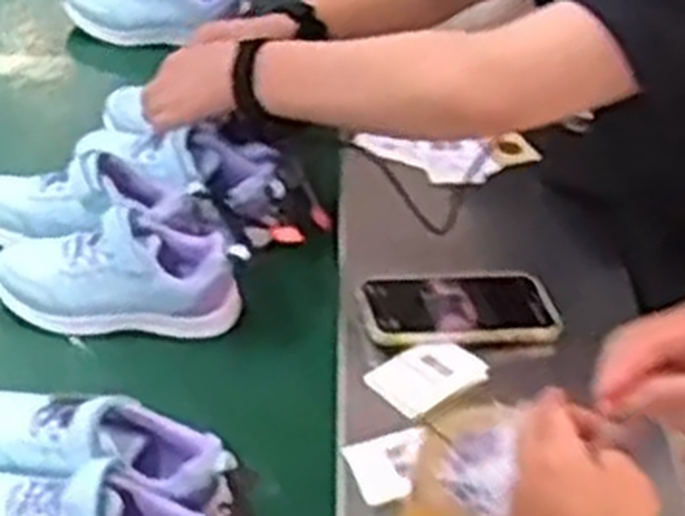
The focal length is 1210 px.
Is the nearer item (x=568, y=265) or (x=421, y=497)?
(x=421, y=497)

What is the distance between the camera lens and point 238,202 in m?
0.956

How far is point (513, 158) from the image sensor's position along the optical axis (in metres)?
1.094

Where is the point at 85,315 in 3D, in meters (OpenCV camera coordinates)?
(-0.187, 0.042, 0.874)

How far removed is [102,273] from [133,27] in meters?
0.387

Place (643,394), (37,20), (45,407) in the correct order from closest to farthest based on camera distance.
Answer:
(643,394) < (45,407) < (37,20)

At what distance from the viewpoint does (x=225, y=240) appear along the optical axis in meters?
0.890

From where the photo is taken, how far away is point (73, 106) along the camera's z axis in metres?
1.226

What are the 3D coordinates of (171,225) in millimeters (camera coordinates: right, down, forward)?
(-130, -25, 918)

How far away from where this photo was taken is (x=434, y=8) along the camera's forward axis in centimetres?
108.6

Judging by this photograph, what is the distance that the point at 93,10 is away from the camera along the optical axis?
1180 millimetres

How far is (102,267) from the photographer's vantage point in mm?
874

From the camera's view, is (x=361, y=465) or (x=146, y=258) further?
(x=146, y=258)

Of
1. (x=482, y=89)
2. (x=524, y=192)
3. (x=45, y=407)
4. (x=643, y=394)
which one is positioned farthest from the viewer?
(x=524, y=192)

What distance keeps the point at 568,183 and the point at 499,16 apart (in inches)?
11.22

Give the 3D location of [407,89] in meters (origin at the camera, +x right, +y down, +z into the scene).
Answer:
(0.046, -0.121, 0.884)

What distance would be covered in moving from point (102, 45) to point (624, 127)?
51.9 cm

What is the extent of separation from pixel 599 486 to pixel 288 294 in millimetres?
408

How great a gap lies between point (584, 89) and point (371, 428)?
0.887 ft

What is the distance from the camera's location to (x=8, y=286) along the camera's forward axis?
0.876m

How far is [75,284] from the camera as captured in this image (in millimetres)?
869

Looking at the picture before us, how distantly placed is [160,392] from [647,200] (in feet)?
1.389

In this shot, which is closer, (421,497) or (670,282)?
(421,497)
